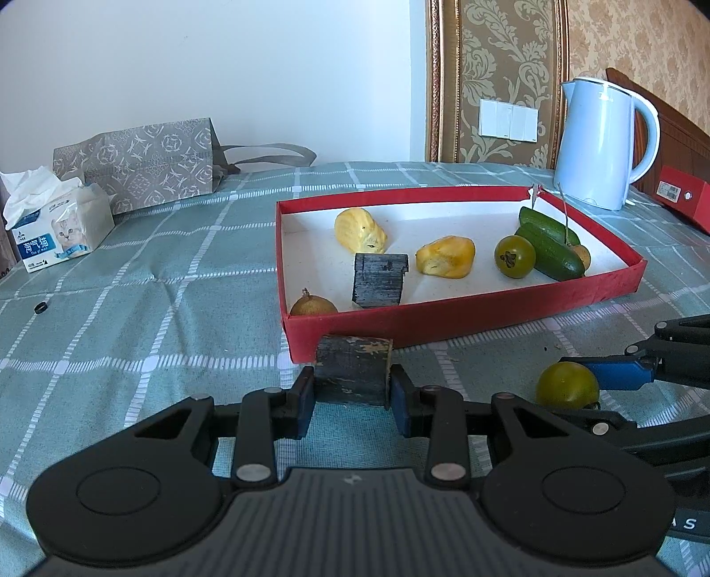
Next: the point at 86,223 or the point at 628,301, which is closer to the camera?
The point at 628,301.
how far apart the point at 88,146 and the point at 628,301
Approx. 71.4 centimetres.
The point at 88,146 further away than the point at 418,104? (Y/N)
N.
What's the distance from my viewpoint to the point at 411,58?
Approx. 62.4 centimetres.
